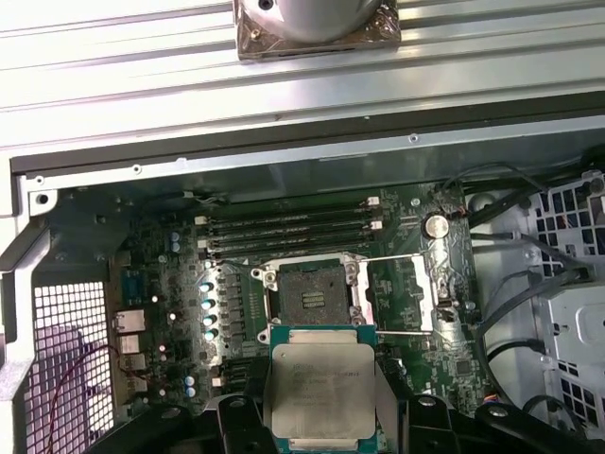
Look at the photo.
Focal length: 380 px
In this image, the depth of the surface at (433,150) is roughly 19.8cm.
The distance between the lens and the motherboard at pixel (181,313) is 32.6cm.
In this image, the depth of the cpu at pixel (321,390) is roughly 15.5cm.
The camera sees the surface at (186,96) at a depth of 36.7cm.
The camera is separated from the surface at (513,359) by 33.1cm.
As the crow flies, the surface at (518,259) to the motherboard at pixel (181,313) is 30.6cm.
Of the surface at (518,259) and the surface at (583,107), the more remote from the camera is the surface at (518,259).
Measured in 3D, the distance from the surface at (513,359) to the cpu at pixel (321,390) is 25.8cm.
